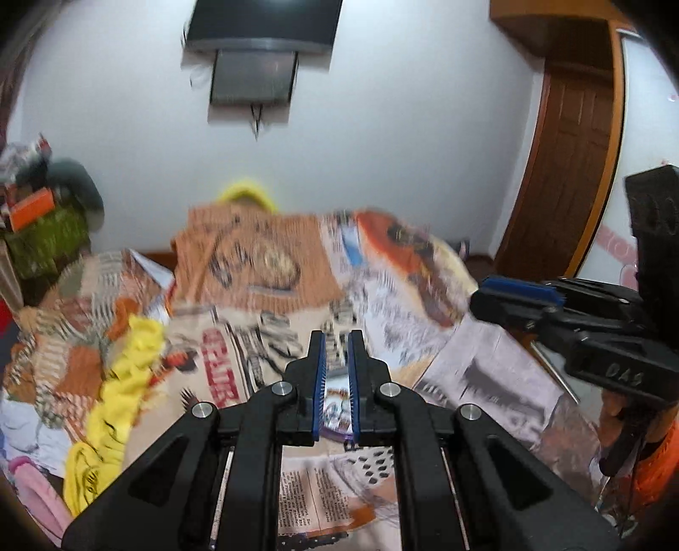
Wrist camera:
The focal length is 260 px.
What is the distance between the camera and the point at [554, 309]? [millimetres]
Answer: The camera sees the point at [554, 309] at a depth of 97 millimetres.
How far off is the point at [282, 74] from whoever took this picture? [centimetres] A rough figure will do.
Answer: From the lens, the point at [282, 74] is about 95 centimetres away.
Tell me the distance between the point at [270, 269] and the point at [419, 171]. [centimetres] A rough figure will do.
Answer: The point at [270, 269] and the point at [419, 171] are 134 centimetres apart.
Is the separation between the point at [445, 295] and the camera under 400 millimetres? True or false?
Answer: false
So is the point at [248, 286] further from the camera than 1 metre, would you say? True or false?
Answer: false
